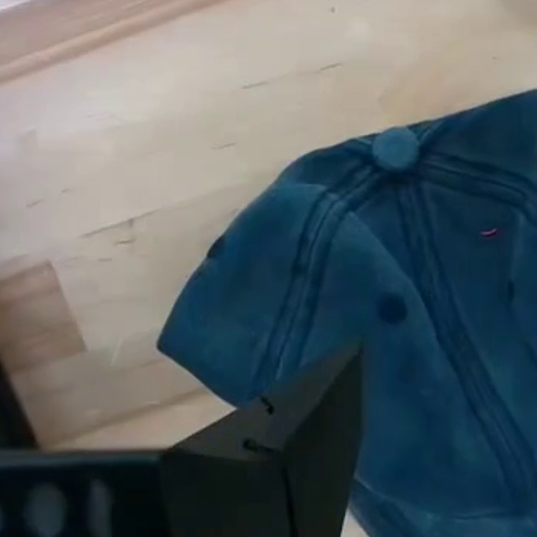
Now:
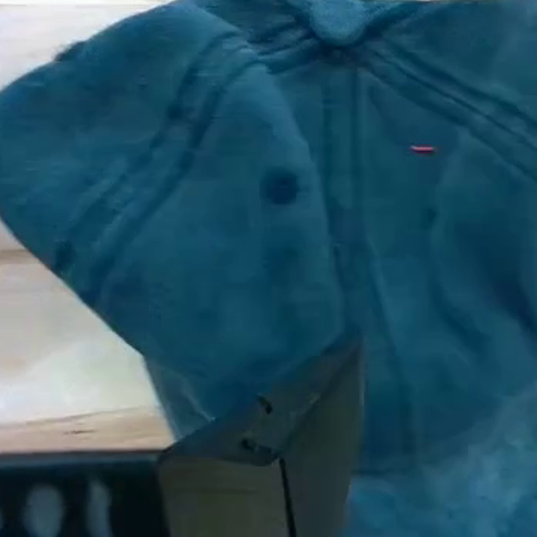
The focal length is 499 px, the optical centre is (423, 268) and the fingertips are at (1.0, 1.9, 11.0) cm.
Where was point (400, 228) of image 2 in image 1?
[486, 306]
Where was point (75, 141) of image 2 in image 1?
[235, 312]
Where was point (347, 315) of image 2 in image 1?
[466, 393]
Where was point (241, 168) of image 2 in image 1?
[356, 297]
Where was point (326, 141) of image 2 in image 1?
[409, 249]
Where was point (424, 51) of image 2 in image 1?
[470, 153]
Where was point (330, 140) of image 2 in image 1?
[412, 247]
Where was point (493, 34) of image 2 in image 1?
[526, 134]
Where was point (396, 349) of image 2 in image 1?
[510, 411]
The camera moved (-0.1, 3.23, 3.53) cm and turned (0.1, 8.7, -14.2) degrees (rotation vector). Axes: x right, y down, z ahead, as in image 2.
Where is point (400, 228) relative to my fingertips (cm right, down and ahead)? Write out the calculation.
Match in image 1: (486, 306)
Lens distortion: small
With the camera's turn undone = (486, 306) rotated by (-0.1, -8.7, 14.2) degrees = (399, 312)
Parallax in y = 312 − 228 = 84 px
Pixels from centre = 312 − 268 = 44 px
Depth = (focal length × move down − pixels from centre × move ahead) / parallax = (499 × 3.23 − 44 × 3.53) / 84 = (1611.77 − 155.32) / 84 = 1456.45 / 84 = 17.3 cm
Right of the camera = (x − centre x) × depth / focal length = (400 − 423) × 17.3 / 499 = -0.8 cm
Down from the camera = (y − centre y) × depth / focal length = (228 − 268) × 17.3 / 499 = -1.4 cm
From the fingertips = (right, down, depth) − fingertips = (-0.8, -1.4, 17.3) − (1.0, 1.9, 11.0) = (-1.8, -3.3, 6.3) cm
Between the fingers? no
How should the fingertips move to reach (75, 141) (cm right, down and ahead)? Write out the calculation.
Match in image 1: (235, 312)
Lens distortion: small
With the camera's turn undone = (235, 312) rotated by (-0.1, -8.7, 14.2) degrees = (137, 255)
Parallax in y = 255 − 141 = 114 px
Pixels from centre = 255 − 268 = -13 px
Depth = (focal length × move down − pixels from centre × move ahead) / parallax = (499 × 3.23 − (-13) × 3.53) / 114 = (1611.77 − (-45.89)) / 114 = 1657.66 / 114 = 14.5 cm
Right of the camera = (x − centre x) × depth / focal length = (75 − 423) × 14.5 / 499 = -10.1 cm
Down from the camera = (y − centre y) × depth / focal length = (141 − 268) × 14.5 / 499 = -3.7 cm
From the fingertips = (right, down, depth) − fingertips = (-10.1, -3.7, 14.5) − (1.0, 1.9, 11.0) = (-11.1, -5.6, 3.5) cm
Between the fingers? no
